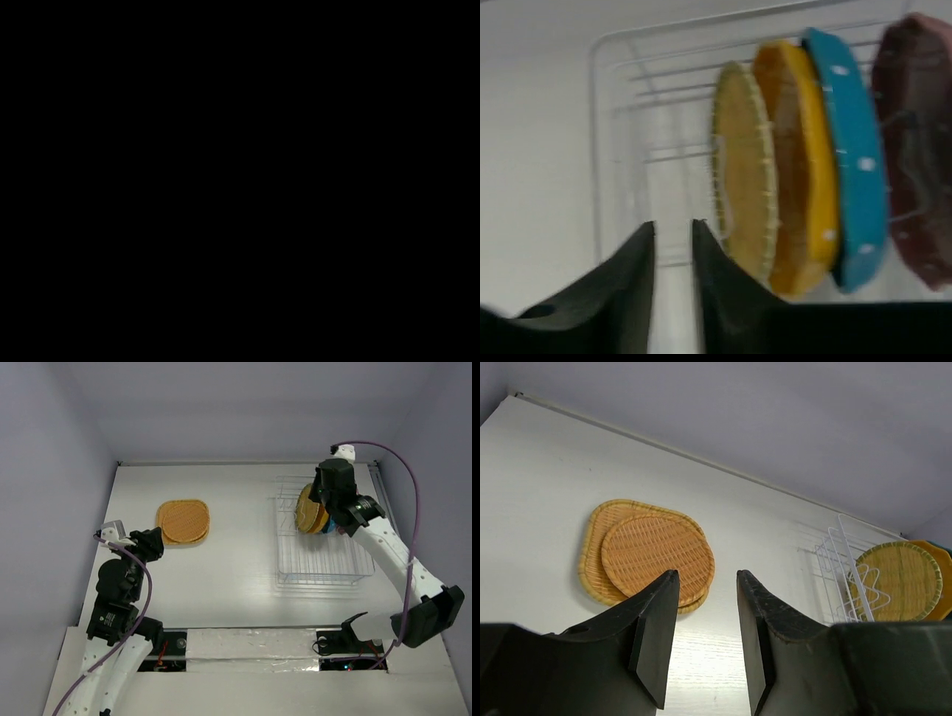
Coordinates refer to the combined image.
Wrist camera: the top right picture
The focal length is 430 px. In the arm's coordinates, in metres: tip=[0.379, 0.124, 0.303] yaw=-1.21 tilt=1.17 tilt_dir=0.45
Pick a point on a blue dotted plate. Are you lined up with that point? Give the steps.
Blue dotted plate: at (849, 157)
Where the gripper would land if lowered straight down: (738, 274)
Error right in the picture ≈ 0.077 m
Error up in the picture ≈ 0.048 m
Picture right, in the arm's axes = (cos(yaw), sin(yaw)) = (cos(-1.21), sin(-1.21)) = (0.353, -0.936)
Picture up, in the arm's axes = (-sin(yaw), cos(yaw)) = (0.936, 0.353)
Move = error right · picture right + error up · picture up = 0.077 · (0.353, -0.936) + 0.048 · (0.936, 0.353) = (0.072, -0.055) m
Target = tip + move = (0.379, 0.124) + (0.072, -0.055) = (0.451, 0.069) m
Distance to move = √(0.072² + (-0.055)²) = 0.091 m
Lined up (within 0.02 m)? 0.091 ≥ 0.02, so no
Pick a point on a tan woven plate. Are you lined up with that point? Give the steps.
Tan woven plate: at (742, 173)
Where the gripper would land if lowered straight down: (738, 274)
Error right in the picture ≈ 0.014 m
Error up in the picture ≈ 0.071 m
Picture right, in the arm's axes = (cos(yaw), sin(yaw)) = (cos(-1.21), sin(-1.21)) = (0.353, -0.936)
Picture up, in the arm's axes = (-sin(yaw), cos(yaw)) = (0.936, 0.353)
Move = error right · picture right + error up · picture up = 0.014 · (0.353, -0.936) + 0.071 · (0.936, 0.353) = (0.071, 0.012) m
Target = tip + move = (0.379, 0.124) + (0.071, 0.012) = (0.450, 0.136) m
Distance to move = √(0.071² + 0.012²) = 0.072 m
Lined up (within 0.02 m)? 0.072 ≥ 0.02, so no
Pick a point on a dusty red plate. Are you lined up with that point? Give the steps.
Dusty red plate: at (937, 150)
Where the gripper would land if lowered straight down: (738, 274)
Error right in the picture ≈ 0.151 m
Error up in the picture ≈ 0.074 m
Picture right, in the arm's axes = (cos(yaw), sin(yaw)) = (cos(-1.21), sin(-1.21)) = (0.353, -0.936)
Picture up, in the arm's axes = (-sin(yaw), cos(yaw)) = (0.936, 0.353)
Move = error right · picture right + error up · picture up = 0.151 · (0.353, -0.936) + 0.074 · (0.936, 0.353) = (0.123, -0.115) m
Target = tip + move = (0.379, 0.124) + (0.123, -0.115) = (0.502, 0.009) m
Distance to move = √(0.123² + (-0.115)²) = 0.168 m
Lined up (within 0.02 m)? 0.168 ≥ 0.02, so no
